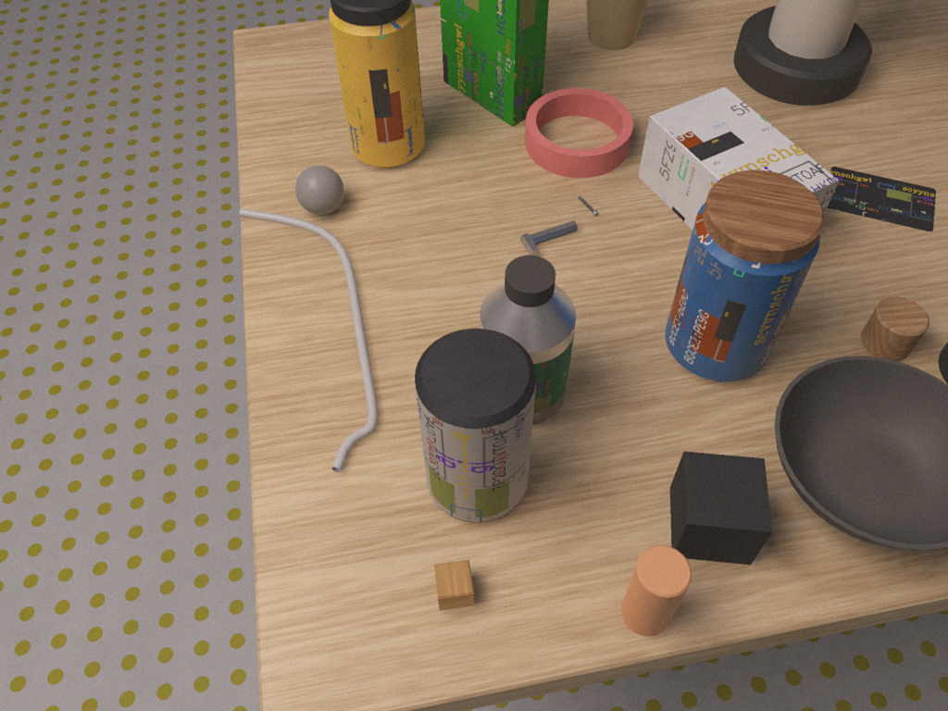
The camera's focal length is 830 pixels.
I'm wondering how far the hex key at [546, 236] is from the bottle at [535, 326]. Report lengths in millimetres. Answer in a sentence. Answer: From the bottle at [535, 326] to the hex key at [546, 236] it is 188 mm.
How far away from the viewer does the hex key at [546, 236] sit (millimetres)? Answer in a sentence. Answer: The distance between the lens and the hex key at [546, 236] is 667 mm.
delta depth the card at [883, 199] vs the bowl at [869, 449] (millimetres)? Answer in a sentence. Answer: The card at [883, 199] is farther from the camera than the bowl at [869, 449] by 145 mm.
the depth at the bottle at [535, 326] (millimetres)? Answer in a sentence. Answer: The distance between the lens and the bottle at [535, 326] is 497 mm.
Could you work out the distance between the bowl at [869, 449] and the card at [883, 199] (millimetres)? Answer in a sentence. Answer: Between the bowl at [869, 449] and the card at [883, 199], the distance is 254 mm.
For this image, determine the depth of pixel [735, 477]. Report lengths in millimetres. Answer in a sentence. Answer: The camera sees pixel [735, 477] at a depth of 491 mm.
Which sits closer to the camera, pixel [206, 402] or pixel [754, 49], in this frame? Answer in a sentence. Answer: Between pixel [206, 402] and pixel [754, 49], the one more in the foreground is pixel [754, 49].
